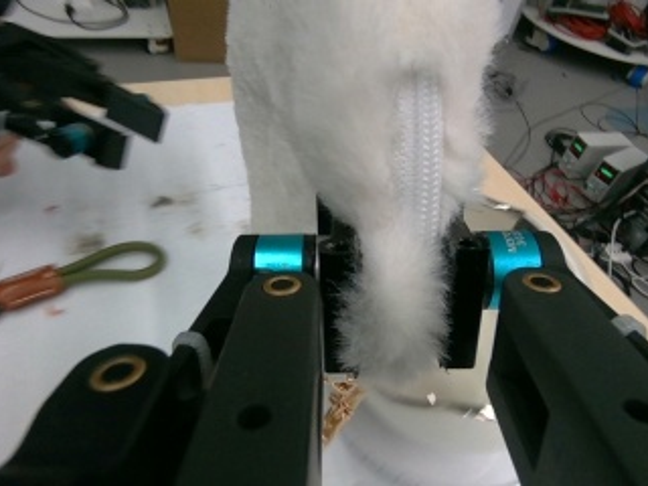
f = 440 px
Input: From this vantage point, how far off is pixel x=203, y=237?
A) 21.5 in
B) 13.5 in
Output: B
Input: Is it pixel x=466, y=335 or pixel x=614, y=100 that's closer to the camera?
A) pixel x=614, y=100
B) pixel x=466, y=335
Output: B
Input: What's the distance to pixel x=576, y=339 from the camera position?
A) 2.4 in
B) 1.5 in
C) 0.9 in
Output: A
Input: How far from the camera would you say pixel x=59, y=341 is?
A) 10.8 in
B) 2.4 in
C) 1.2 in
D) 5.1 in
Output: A
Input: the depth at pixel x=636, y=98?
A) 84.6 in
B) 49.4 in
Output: A
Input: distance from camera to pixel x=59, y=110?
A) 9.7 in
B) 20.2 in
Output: A
